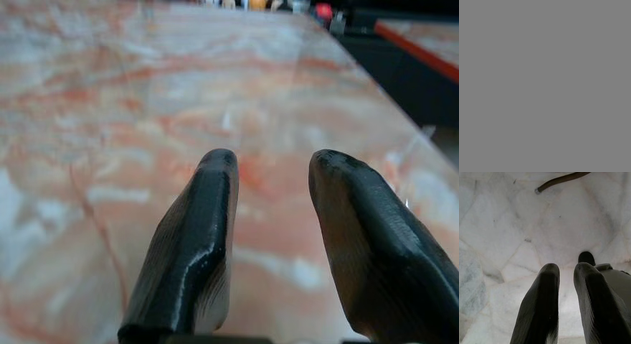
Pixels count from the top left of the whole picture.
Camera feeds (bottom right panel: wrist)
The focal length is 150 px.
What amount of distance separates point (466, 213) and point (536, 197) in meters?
0.379

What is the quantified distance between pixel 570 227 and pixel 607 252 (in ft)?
0.657

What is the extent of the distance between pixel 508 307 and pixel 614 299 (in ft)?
2.462

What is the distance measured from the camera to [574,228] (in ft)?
2.140

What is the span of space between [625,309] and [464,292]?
34.31 inches

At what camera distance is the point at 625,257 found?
612 mm

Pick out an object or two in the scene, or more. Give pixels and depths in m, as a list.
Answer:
- pale marble floor (494, 226): 0.736 m

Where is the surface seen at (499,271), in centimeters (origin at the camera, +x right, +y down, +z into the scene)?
(-22.5, 6.8, 74.0)

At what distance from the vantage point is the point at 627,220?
60.7 centimetres

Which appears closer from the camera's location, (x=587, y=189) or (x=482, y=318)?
(x=587, y=189)

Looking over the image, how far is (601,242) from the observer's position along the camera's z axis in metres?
0.630

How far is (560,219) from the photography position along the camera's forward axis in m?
0.663

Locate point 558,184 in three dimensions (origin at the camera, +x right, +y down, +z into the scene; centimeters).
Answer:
(6.0, -33.6, 65.7)

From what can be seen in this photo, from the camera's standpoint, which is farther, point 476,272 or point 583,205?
point 476,272

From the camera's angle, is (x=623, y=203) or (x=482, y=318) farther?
(x=482, y=318)

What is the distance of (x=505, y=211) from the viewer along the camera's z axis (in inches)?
28.33

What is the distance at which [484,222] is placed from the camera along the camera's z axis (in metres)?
0.748

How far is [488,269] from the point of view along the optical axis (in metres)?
0.752
